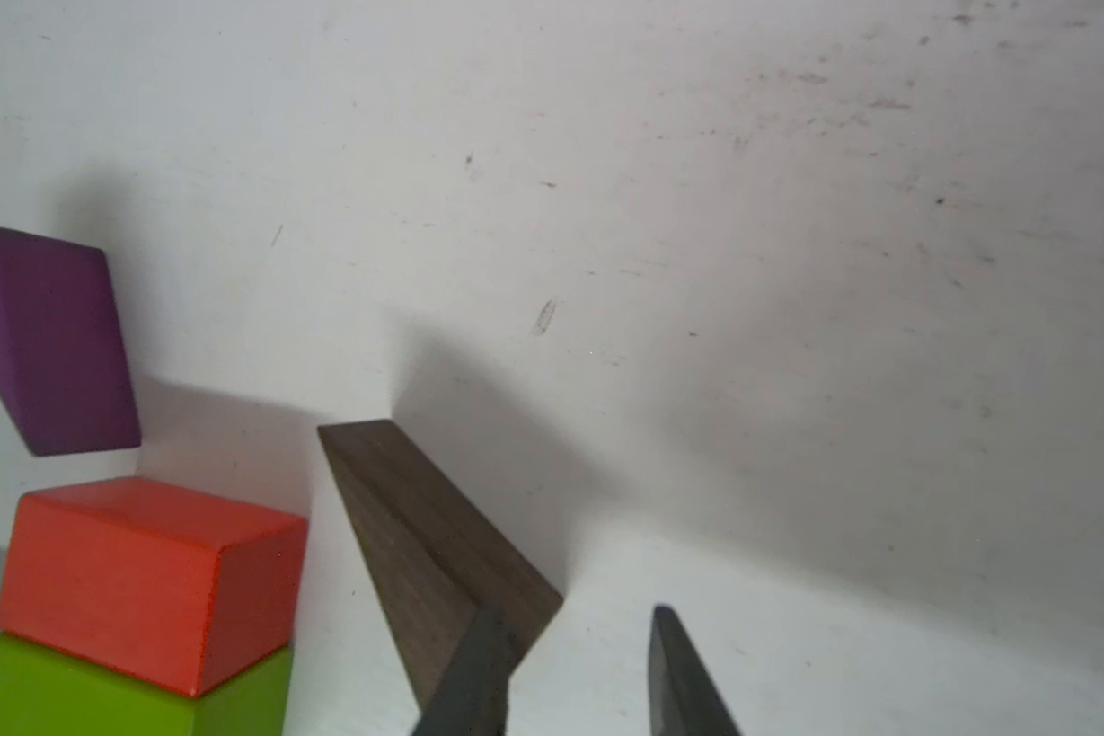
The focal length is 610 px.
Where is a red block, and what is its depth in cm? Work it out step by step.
Pixel: (152, 576)
Opposite edges: (9, 548), (293, 617)
Apparent size = √((293 - 9)² + (617 - 548)²) = 292 px
Physical size ≈ 6.6 cm
Distance = focal length · physical size / apparent size = 610 · 6.6 / 292 = 13.8 cm
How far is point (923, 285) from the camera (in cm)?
12.7
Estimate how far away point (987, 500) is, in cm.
11.9
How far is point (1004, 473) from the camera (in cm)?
11.9
